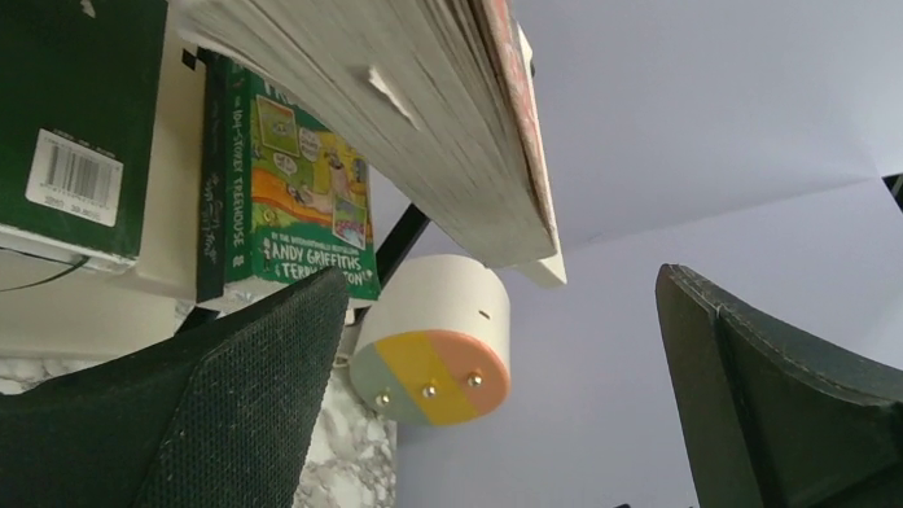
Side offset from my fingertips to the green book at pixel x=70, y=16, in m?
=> It comes to 0.195m to the left.
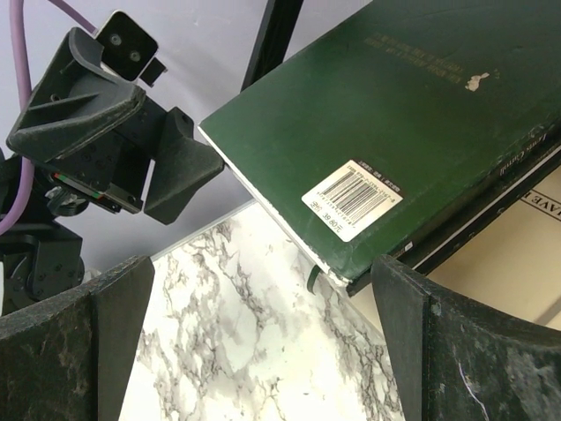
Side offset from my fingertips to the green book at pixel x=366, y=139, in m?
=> It comes to 0.052m to the right.
